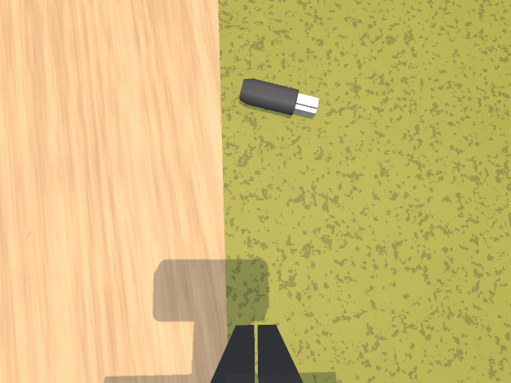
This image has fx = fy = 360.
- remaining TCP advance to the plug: 14.1 centimetres
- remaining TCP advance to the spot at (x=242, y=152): 13.9 centimetres
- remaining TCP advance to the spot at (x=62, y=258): 10.9 centimetres
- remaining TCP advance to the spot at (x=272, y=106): 14.2 centimetres
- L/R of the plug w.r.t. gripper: right
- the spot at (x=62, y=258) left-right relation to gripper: left
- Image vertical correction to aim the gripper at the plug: up
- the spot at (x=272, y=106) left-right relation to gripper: right
